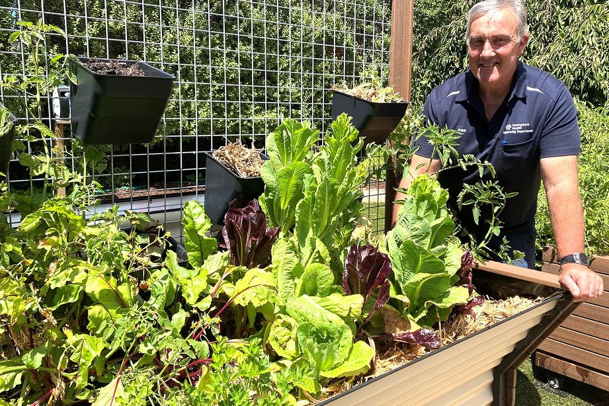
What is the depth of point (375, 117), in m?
1.95
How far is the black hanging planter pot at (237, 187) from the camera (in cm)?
159.1
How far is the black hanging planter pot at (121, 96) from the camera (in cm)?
133.2
